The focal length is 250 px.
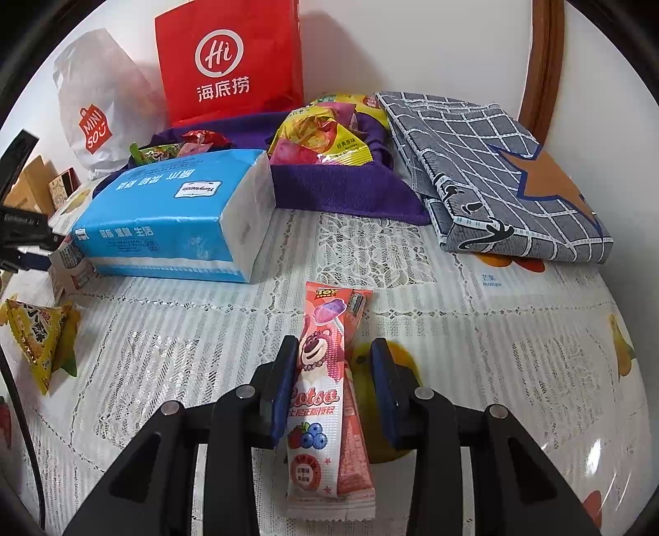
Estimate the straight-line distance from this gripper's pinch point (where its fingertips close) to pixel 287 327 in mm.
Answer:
29

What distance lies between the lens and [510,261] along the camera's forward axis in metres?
0.17

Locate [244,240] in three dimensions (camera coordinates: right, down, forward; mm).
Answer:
(-53, -24, 141)

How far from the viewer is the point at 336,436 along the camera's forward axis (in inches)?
2.94

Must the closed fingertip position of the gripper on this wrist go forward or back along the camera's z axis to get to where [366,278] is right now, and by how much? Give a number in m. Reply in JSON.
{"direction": "forward", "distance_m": 0.028}

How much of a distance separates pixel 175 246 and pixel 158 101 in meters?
0.42

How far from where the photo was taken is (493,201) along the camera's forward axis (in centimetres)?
16.9

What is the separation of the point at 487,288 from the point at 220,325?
0.17 m

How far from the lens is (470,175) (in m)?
0.19

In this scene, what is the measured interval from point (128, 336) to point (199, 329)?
0.189 feet

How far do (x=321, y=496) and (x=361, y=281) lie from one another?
119 millimetres

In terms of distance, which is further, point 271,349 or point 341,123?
point 341,123

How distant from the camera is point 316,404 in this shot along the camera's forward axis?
8.5 centimetres

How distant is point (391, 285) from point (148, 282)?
174 millimetres

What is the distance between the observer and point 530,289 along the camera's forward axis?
6.02 inches

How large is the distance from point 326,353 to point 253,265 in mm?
91

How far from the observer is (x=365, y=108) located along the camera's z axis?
0.32m

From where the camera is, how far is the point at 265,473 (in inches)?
3.23

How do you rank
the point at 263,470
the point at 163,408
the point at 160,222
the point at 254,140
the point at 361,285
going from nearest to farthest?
the point at 163,408
the point at 263,470
the point at 160,222
the point at 361,285
the point at 254,140

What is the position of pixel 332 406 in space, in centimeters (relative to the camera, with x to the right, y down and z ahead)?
(-0.1, 4.5, 8.3)

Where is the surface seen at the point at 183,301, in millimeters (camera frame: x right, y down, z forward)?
(-98, 13, 143)

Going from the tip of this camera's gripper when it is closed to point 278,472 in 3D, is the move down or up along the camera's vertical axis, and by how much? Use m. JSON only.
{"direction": "down", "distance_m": 0.045}

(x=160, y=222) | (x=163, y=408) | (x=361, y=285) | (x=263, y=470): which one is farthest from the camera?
(x=361, y=285)

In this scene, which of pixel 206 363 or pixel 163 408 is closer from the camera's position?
pixel 163 408

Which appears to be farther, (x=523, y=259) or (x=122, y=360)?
(x=523, y=259)

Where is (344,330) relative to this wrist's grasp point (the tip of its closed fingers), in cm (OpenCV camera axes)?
(0.3, -1.6, -2.3)

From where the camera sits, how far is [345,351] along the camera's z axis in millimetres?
101
